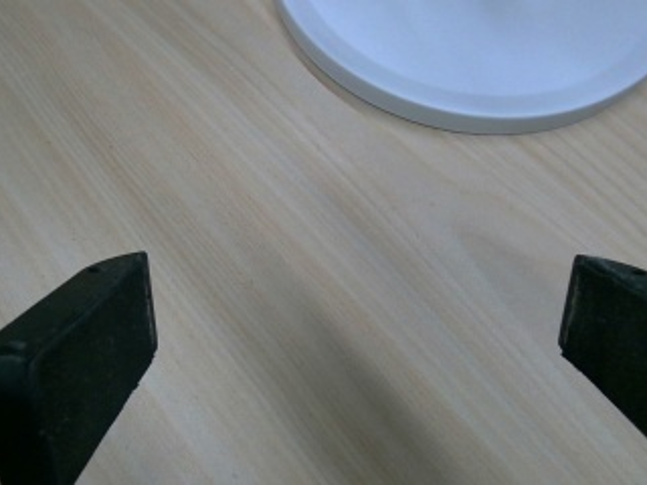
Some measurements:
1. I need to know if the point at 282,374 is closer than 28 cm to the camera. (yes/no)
Yes.
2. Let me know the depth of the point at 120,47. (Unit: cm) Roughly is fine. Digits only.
21
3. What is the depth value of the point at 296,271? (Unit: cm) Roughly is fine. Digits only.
18
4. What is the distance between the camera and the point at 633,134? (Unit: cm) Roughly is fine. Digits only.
20
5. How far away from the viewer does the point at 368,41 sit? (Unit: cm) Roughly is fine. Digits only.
20
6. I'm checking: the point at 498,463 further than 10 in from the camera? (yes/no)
No.
